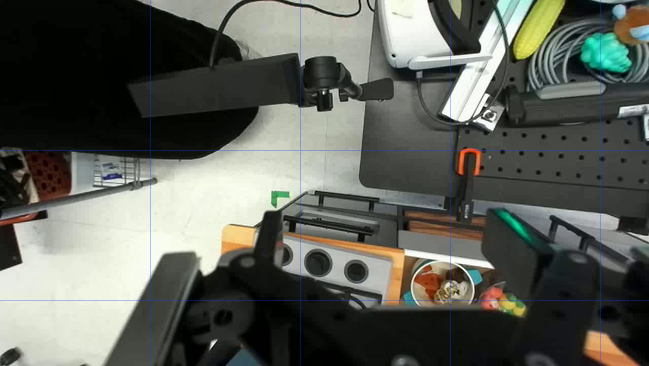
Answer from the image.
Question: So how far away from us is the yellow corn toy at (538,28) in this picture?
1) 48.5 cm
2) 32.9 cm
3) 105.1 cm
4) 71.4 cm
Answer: 1

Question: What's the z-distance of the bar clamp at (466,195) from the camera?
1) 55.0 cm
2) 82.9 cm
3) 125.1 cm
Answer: 1

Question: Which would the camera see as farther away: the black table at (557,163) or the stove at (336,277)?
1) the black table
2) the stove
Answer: 2

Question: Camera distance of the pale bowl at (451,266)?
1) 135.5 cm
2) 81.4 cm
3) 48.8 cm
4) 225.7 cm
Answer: 2

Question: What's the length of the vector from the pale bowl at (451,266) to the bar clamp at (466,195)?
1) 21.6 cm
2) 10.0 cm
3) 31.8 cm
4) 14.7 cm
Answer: 3

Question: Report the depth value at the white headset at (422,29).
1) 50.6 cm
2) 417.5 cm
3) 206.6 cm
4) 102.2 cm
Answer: 1

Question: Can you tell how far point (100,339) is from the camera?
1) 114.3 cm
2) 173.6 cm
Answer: 2

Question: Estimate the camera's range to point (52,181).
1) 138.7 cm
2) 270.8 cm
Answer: 1

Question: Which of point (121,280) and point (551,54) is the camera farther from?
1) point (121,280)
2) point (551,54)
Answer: 1

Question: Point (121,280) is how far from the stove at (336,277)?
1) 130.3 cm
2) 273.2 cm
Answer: 1

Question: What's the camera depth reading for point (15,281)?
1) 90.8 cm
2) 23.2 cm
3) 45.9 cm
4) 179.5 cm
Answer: 4

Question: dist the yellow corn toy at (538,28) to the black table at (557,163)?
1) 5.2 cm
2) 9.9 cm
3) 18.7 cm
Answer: 3

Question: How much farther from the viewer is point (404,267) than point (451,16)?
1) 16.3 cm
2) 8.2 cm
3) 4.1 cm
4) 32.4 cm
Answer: 4

